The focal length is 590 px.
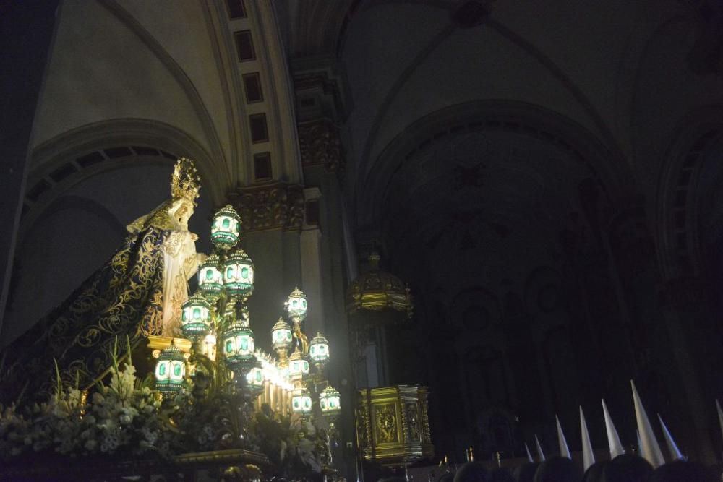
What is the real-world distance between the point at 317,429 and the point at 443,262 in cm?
1678

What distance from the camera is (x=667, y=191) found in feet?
38.8

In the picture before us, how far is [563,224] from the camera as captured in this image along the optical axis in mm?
17516

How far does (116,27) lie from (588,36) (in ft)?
28.4

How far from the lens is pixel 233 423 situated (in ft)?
11.9

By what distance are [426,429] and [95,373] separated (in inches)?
202

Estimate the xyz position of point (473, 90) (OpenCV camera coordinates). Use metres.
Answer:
(2.43, -3.26, 12.86)

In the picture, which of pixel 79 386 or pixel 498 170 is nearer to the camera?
pixel 79 386

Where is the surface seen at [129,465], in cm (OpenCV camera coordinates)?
(-138, 134, 354)

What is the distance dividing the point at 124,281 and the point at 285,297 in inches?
80.5

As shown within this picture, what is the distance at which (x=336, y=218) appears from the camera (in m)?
8.18

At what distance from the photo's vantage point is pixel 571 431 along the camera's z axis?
18.0m

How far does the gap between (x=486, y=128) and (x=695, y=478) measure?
12.8 meters

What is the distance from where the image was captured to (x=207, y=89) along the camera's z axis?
8.11 metres

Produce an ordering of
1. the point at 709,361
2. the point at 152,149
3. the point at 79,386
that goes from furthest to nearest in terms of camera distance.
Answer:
the point at 709,361 > the point at 152,149 > the point at 79,386

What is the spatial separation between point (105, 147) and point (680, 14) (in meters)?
9.62

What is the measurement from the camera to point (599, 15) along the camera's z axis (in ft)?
37.0

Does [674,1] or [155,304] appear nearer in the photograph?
[155,304]

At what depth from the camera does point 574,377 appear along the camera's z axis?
62.8ft

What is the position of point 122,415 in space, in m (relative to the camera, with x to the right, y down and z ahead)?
(-1.41, 1.03, 3.51)

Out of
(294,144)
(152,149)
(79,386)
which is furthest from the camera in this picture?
(152,149)

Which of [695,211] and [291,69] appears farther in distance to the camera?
[695,211]

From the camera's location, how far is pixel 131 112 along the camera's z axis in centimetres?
880
